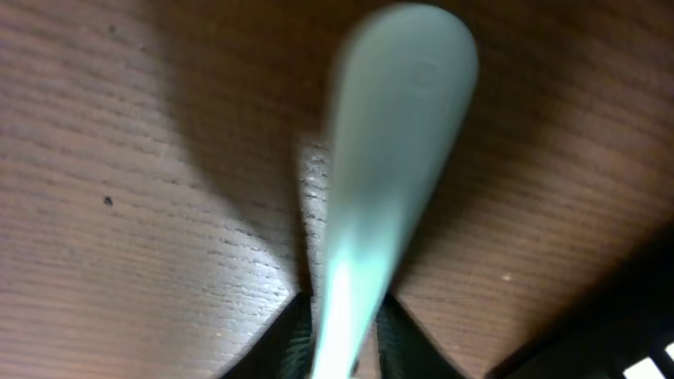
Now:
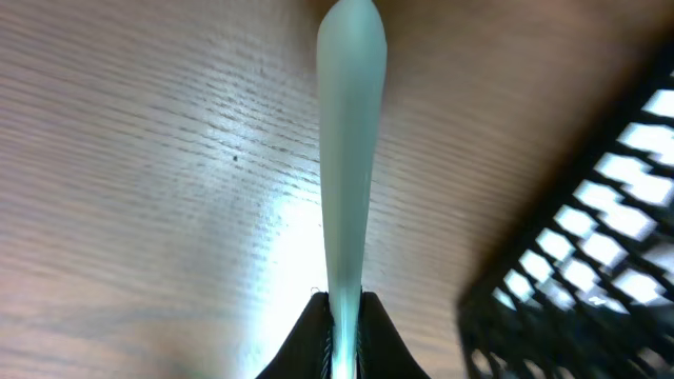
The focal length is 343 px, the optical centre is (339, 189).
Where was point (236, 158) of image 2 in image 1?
[109, 200]
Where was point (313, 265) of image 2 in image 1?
hidden
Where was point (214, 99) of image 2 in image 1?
[25, 92]
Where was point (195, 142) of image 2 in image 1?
[18, 175]
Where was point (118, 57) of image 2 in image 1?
out of view
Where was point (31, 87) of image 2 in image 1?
out of view
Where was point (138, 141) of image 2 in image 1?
out of view
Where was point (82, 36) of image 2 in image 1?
out of view
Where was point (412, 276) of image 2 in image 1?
hidden
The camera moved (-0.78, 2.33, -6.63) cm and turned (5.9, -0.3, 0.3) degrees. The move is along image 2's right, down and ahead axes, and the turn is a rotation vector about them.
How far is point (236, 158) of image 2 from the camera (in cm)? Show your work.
In image 1: (109, 200)
Lens distortion: small
Corrected for the turn = (109, 200) rotated by (-5.9, 0.3, -0.3) degrees = (110, 237)
Shift in x = 110 - 236 = -126 px
Pixels from centre = 110 - 339 = -229 px
Depth = (focal length * move right - pixels from centre * move ahead) / shift = (343 * (-0.78) - (-229) * (-6.63)) / (-126) = (-267.54 - 1518.27) / (-126) = -1785.81 / (-126) = 14.2 cm
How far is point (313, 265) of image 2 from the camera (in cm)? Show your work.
In image 1: hidden, so can't triangulate
Depth: about 17.3 cm
